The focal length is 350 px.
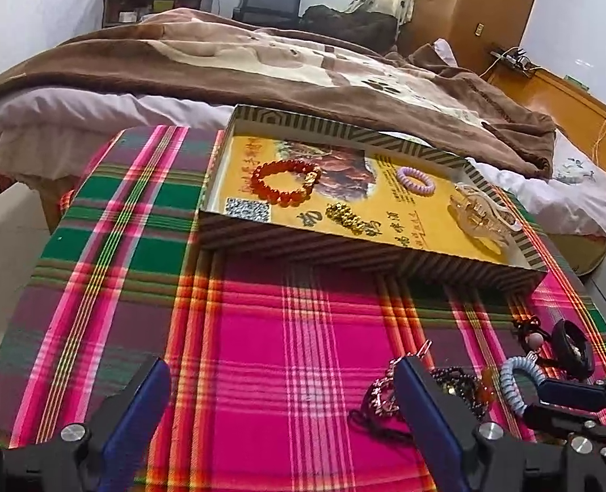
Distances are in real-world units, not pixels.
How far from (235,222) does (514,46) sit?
2480mm

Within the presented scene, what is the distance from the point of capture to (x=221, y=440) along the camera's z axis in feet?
0.49

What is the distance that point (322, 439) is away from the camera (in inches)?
6.33

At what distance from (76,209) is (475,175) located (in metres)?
0.46

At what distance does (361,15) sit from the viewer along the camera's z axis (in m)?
2.15

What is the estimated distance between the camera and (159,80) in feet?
1.89

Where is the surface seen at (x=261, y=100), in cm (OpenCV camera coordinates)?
(-7.5, -27.7, 62.1)

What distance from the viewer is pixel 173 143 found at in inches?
14.07

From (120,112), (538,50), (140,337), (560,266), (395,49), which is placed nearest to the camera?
(140,337)

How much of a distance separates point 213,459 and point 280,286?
12.4 cm

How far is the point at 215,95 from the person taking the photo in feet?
1.95

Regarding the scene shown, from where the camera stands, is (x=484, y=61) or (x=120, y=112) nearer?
(x=120, y=112)

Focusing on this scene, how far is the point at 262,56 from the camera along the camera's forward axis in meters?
0.92

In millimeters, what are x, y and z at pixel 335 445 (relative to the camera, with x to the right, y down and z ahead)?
(18, 103, 159)

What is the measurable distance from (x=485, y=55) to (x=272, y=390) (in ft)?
7.87

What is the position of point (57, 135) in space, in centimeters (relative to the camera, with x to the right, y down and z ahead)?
(-43.2, -20.5, 48.5)

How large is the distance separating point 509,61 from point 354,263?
2148mm

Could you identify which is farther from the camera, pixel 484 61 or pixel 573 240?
pixel 484 61

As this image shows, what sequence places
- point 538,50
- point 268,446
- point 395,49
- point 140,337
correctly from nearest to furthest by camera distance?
point 268,446 < point 140,337 < point 538,50 < point 395,49

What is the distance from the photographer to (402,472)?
0.15m

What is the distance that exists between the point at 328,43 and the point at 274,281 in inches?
71.84

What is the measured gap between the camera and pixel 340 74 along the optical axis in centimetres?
103.4

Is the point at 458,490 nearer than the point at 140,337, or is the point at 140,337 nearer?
the point at 458,490
